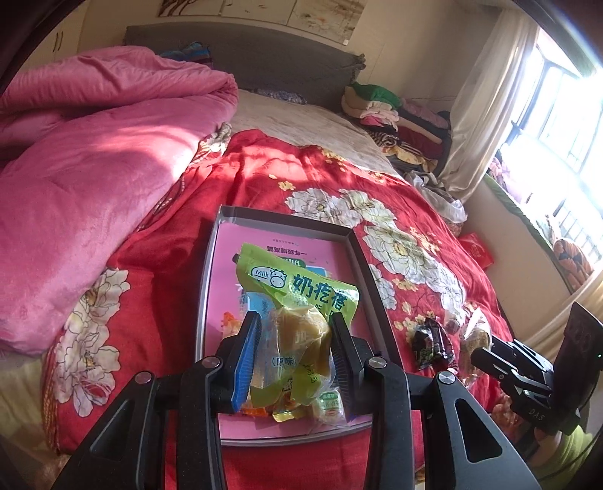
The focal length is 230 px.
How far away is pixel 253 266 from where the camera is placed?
0.400 ft

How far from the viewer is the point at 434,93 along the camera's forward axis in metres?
1.656

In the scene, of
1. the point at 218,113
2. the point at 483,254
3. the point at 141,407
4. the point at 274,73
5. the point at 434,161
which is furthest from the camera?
the point at 434,161

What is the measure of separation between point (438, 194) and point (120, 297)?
1.733 metres

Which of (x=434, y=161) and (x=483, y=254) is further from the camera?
(x=434, y=161)

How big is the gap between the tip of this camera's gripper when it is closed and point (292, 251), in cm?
22.3

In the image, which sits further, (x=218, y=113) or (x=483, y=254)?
(x=483, y=254)

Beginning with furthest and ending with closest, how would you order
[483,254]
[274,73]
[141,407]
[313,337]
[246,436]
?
[274,73] > [483,254] > [246,436] > [313,337] > [141,407]

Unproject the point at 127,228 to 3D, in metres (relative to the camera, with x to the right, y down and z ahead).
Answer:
(-0.225, -0.040, 0.249)

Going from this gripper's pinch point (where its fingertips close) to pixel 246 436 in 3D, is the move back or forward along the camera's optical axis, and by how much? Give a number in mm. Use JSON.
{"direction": "forward", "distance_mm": 34}

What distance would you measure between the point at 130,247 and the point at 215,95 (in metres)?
0.772

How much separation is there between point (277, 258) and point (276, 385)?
6.8 cm

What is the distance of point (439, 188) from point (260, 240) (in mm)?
1689

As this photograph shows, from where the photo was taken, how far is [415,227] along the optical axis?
22.32 inches

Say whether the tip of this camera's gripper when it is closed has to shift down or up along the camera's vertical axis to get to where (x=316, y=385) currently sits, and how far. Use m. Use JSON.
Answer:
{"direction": "down", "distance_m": 0.031}

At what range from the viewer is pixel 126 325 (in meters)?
0.200

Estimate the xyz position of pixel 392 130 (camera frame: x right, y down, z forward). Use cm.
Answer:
(72.6, -97.5, 147.2)

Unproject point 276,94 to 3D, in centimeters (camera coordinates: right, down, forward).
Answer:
(-15.7, -124.7, 144.9)

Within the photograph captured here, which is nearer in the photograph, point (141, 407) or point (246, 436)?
point (141, 407)

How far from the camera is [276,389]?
0.098m

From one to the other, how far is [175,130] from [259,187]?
0.771ft

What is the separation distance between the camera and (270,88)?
60.28 inches

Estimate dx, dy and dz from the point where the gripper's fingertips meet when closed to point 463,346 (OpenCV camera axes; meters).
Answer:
(0.156, 0.047, 0.034)

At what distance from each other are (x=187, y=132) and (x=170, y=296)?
389 mm

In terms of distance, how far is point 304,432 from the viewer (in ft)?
0.603

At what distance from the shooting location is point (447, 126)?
4.842ft

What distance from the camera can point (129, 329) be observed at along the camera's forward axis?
199 mm
